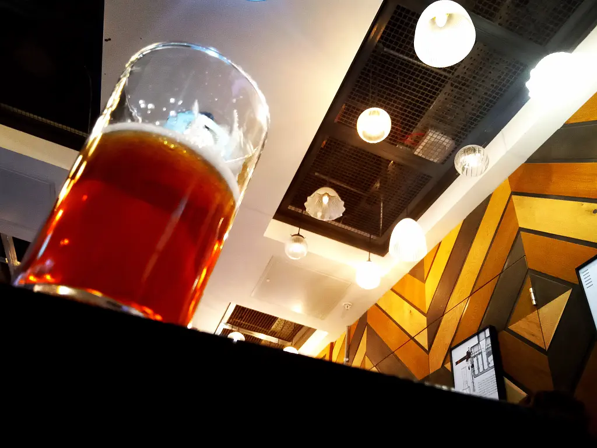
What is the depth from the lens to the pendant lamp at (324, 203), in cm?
288.4
